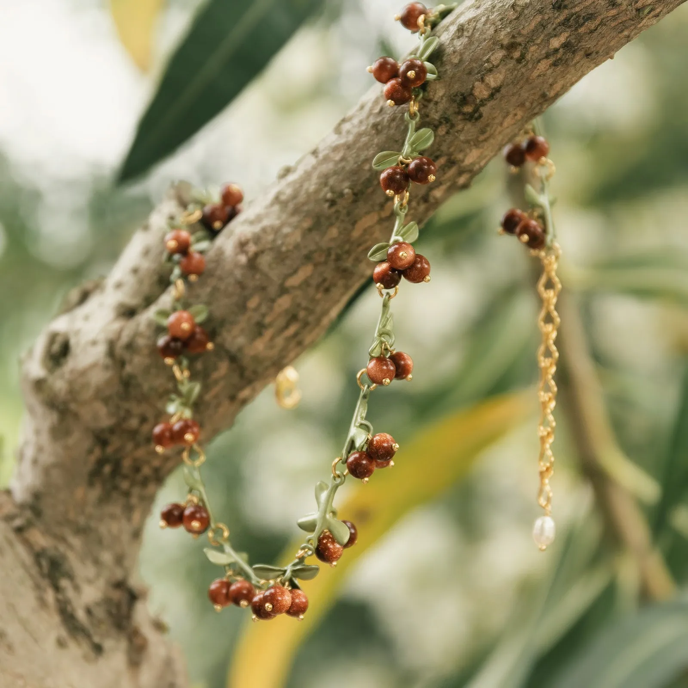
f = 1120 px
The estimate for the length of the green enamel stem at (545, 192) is 24 millimeters.
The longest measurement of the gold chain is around 52 millimeters.
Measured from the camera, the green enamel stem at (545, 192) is 212 millimeters away.
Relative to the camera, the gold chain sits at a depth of 214 millimeters.
